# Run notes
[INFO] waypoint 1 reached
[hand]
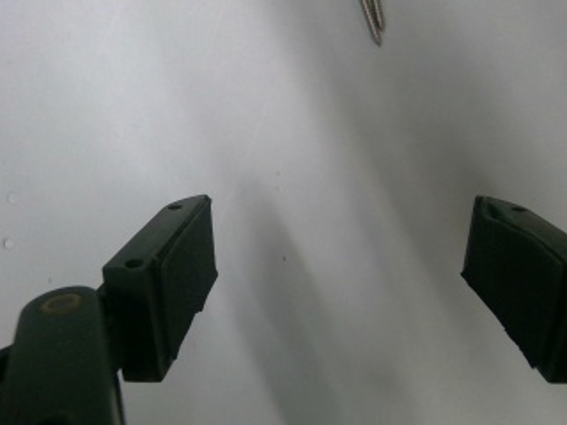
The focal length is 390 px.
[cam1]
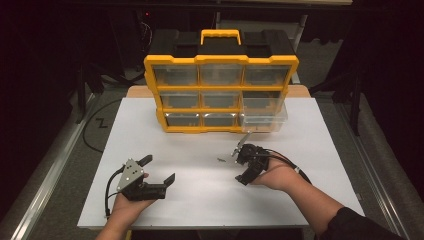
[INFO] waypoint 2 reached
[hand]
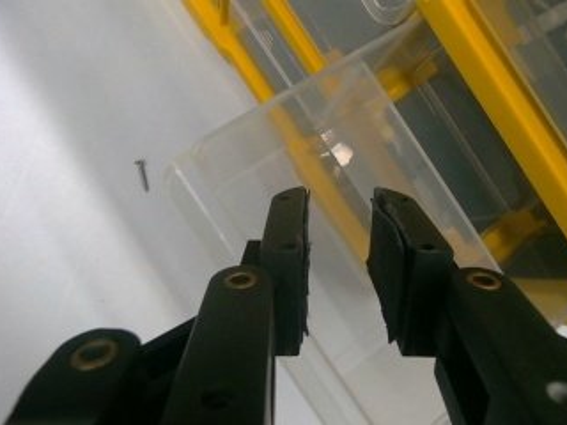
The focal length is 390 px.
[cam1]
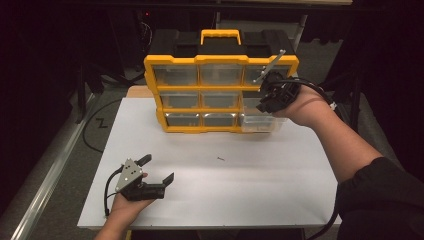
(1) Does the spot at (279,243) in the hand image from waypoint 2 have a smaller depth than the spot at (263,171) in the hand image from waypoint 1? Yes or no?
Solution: yes
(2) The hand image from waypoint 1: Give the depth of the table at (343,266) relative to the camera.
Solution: 13 cm
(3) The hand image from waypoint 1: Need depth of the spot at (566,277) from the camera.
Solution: 7 cm
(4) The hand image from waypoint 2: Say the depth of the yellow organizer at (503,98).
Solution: 12 cm
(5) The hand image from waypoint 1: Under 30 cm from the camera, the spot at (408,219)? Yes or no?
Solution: yes
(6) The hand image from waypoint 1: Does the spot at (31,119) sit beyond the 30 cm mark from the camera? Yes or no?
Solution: no
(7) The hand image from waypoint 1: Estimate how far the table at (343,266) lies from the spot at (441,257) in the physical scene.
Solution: 4 cm
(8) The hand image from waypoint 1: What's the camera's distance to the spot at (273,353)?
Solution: 13 cm
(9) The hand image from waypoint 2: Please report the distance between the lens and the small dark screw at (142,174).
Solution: 31 cm
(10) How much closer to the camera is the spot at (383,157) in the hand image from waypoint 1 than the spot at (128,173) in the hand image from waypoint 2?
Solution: 17 cm
